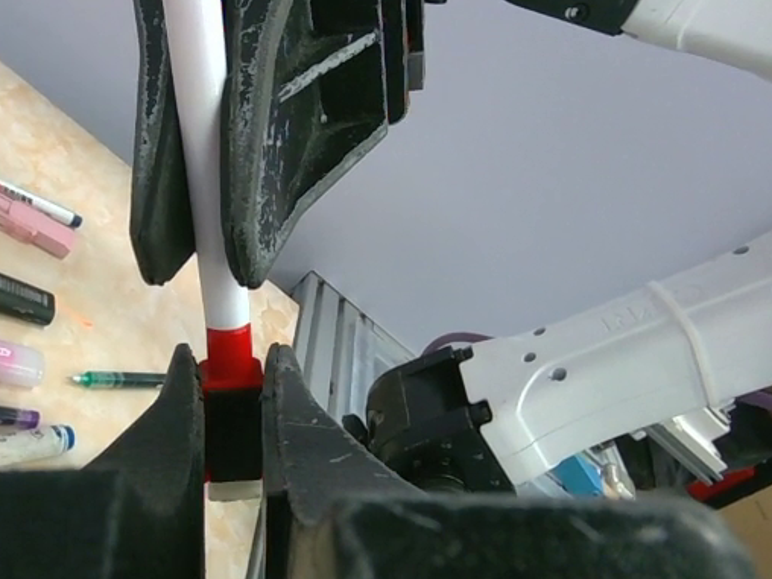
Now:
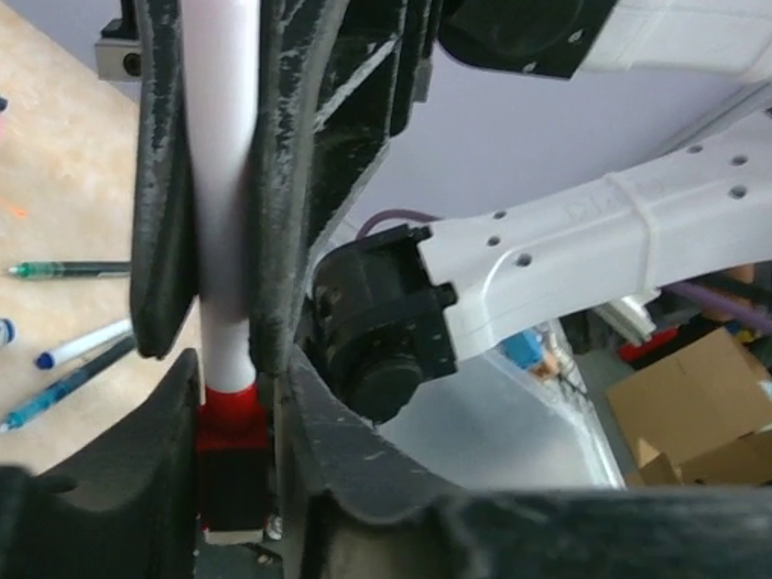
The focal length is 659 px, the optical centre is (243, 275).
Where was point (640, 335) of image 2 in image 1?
[710, 472]
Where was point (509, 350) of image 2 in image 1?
[567, 481]
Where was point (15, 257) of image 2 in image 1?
[80, 366]
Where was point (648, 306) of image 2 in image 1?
[717, 442]
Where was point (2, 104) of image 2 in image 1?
[77, 221]
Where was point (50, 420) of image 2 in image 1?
hidden
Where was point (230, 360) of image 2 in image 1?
moved
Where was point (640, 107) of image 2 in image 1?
[694, 240]
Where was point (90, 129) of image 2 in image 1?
hidden
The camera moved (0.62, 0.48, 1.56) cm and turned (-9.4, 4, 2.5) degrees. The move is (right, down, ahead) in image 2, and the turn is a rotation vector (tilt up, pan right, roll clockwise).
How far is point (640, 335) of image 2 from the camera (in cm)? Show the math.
Same point in image 1: (710, 472)
Lens distortion: small
With the camera's turn undone = (710, 472) rotated by (9.4, -4, -2.5) degrees = (636, 335)
Disparity in x = 636 - 640 = -4 px, too small to triangulate
Estimated depth ≈ 122.8 cm
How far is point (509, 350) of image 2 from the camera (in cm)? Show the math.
Same point in image 1: (567, 481)
Lens distortion: small
With the camera's turn undone = (567, 481) rotated by (9.4, -4, -2.5) degrees = (508, 350)
Disparity in x = 508 - 509 = -1 px, too small to triangulate
Estimated depth ≈ 79.6 cm
